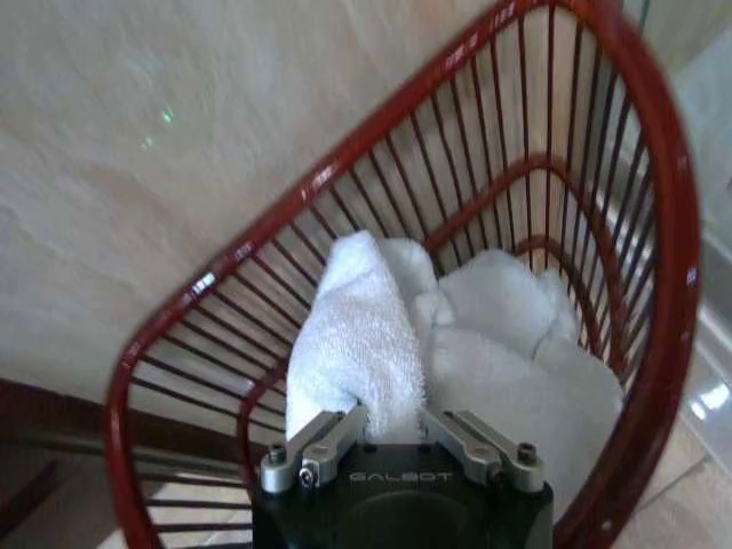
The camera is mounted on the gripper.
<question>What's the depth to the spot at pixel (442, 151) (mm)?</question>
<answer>299</answer>
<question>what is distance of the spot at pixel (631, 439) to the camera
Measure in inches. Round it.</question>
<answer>6</answer>
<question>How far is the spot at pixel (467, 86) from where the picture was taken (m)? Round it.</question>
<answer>0.27</answer>
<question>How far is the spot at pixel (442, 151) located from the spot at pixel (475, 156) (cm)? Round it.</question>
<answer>3</answer>
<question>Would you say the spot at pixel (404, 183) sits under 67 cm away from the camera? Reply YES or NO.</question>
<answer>YES</answer>
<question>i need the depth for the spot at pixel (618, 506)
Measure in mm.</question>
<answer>151</answer>
